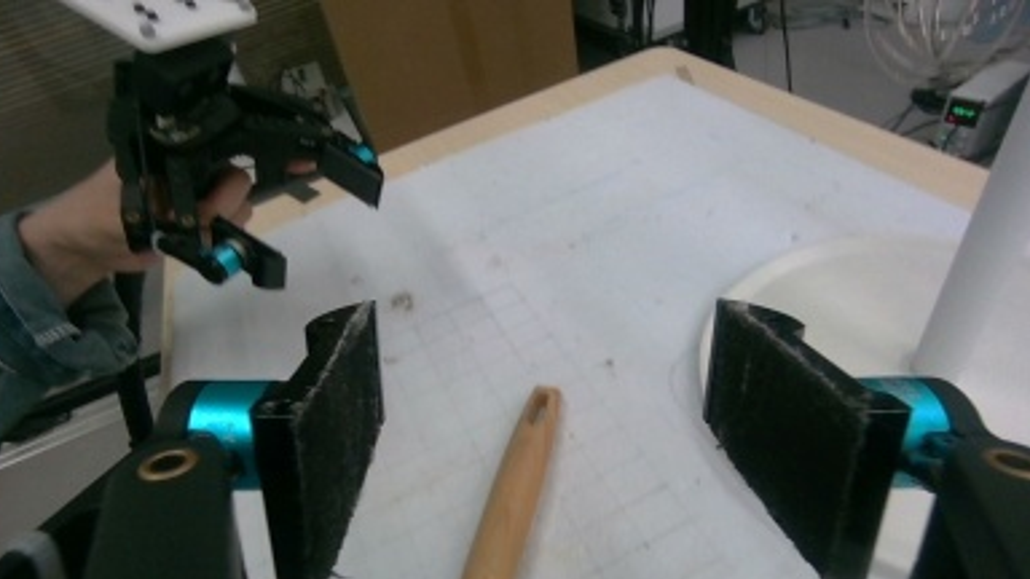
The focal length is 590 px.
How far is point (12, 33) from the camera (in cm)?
199.2
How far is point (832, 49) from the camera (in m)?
1.900
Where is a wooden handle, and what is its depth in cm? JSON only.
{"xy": [519, 481], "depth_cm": 27.1}
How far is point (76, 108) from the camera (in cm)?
218.2
